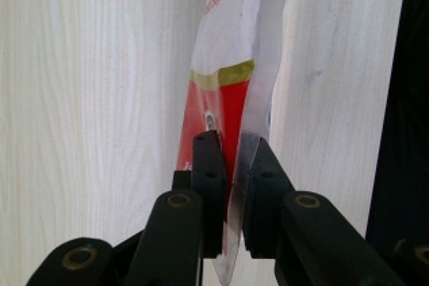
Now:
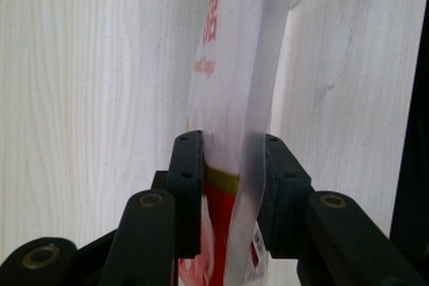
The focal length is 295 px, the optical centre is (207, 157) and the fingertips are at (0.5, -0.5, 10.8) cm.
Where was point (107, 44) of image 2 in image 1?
[113, 34]
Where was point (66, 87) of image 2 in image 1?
[75, 75]
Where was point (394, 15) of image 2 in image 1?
[375, 7]
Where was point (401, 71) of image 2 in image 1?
[381, 57]
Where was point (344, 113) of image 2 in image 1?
[330, 96]
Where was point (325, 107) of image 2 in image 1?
[314, 91]
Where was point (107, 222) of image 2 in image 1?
[115, 220]
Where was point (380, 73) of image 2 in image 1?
[363, 60]
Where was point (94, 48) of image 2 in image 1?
[100, 38]
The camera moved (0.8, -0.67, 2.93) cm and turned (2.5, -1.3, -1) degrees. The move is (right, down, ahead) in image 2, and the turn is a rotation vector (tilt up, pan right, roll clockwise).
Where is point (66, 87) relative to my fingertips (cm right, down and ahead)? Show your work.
Match in image 1: (75, 75)
Lens distortion: small
Without the rotation = (75, 75) rotated by (-2.5, 1.3, 1) degrees = (86, 87)
Disparity in x = 86 - 66 = 20 px
Pixels from centre = 86 - 207 = -121 px
Depth = (focal length · move right - pixels from centre · move ahead) / disparity = (295 · 0.8 - (-121) · 2.93) / 20 = (236 - (-354.53)) / 20 = 590.53 / 20 = 29.5 cm
Right of the camera = (x - centre x) · depth / focal length = (66 - 207) · 29.5 / 295 = -14.1 cm
Down from the camera = (y - centre y) · depth / focal length = (87 - 157) · 29.5 / 295 = -7.0 cm
Offset = (right, down, depth) - fingertips = (-14.1, -7.0, 29.5) - (0.5, -0.5, 10.8) = (-14.6, -6.5, 18.7) cm
If I closed now, would that point be between the fingertips? no
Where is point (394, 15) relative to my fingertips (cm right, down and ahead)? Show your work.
Match in image 1: (375, 7)
Lens distortion: small
Without the rotation = (375, 7) rotated by (-2.5, 1.3, 1) degrees = (383, 24)
Disparity in x = 383 - 394 = -11 px
Pixels from centre = 383 - 207 = 176 px
Depth = (focal length · move right - pixels from centre · move ahead) / disparity = (295 · 0.8 - 176 · 2.93) / (-11) = (236 - 515.68) / (-11) = -279.68 / (-11) = 25.4 cm
Right of the camera ≈ 16.3 cm
Down from the camera ≈ -12.4 cm
Offset = (right, down, depth) - fingertips = (16.3, -12.4, 25.4) - (0.5, -0.5, 10.8) = (15.8, -11.9, 14.6) cm
If I closed now, would that point be between the fingertips? no
